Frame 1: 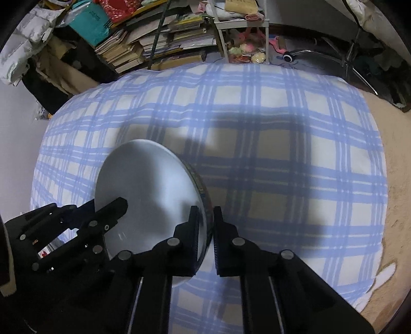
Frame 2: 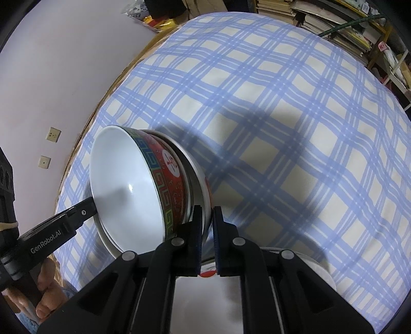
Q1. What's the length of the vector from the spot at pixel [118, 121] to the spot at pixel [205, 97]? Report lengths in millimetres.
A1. 147 mm

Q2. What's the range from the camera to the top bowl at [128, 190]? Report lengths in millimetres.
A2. 145 mm

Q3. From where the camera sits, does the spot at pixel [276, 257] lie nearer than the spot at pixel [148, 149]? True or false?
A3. true

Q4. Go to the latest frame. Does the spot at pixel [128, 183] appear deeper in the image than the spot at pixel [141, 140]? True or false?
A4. true

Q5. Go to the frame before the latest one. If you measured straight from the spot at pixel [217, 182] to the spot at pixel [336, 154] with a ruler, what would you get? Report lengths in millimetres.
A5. 117 mm

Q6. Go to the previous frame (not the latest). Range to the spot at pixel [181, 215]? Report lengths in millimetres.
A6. 135 mm

